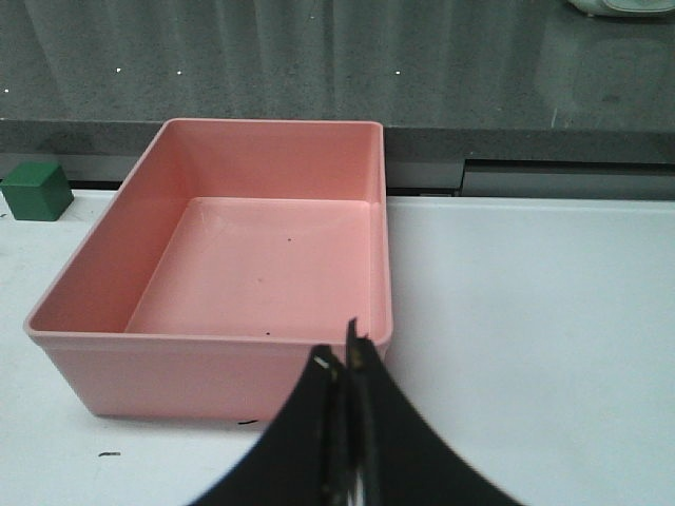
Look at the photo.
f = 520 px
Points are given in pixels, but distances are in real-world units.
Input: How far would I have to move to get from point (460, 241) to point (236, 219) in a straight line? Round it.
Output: 25 centimeters
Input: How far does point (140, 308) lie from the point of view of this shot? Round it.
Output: 49 centimeters
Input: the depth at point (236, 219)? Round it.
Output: 60 centimeters
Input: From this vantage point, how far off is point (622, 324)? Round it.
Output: 47 centimeters
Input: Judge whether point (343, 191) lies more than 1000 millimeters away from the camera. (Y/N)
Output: N
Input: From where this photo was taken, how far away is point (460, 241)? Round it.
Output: 57 centimeters
